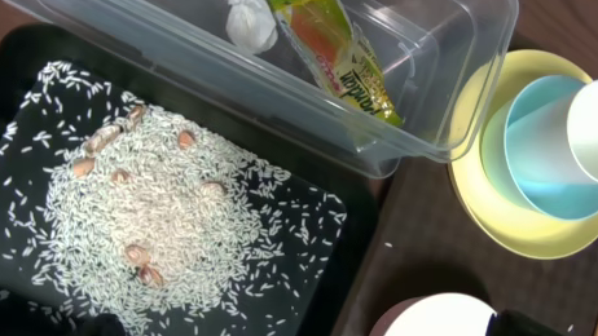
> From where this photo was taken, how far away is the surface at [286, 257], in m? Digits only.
0.321
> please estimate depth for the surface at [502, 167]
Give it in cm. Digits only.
34.3
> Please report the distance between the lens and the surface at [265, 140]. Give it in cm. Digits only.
32.3
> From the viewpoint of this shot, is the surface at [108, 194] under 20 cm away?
No
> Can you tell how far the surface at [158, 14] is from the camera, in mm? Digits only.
222
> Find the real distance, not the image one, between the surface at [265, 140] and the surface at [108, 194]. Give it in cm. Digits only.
12.0
